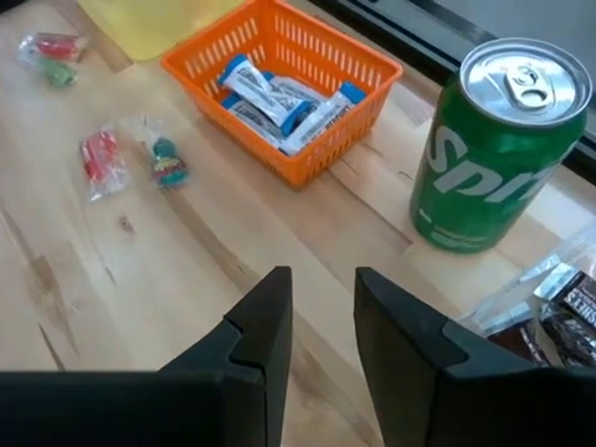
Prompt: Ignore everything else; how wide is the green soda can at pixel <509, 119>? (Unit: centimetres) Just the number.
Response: 6.3

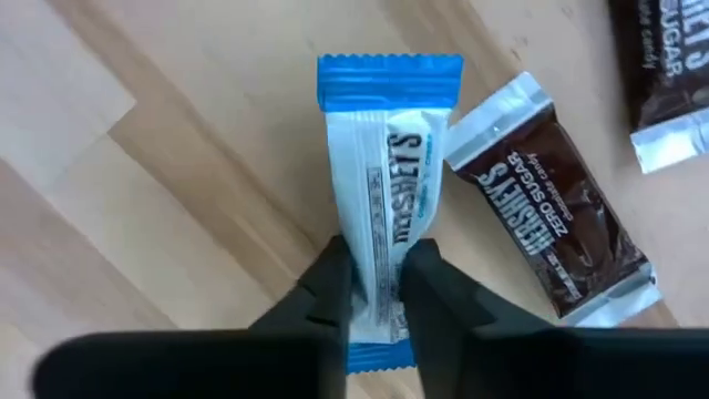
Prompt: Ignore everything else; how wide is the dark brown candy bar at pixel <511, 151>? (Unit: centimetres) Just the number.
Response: 2.6

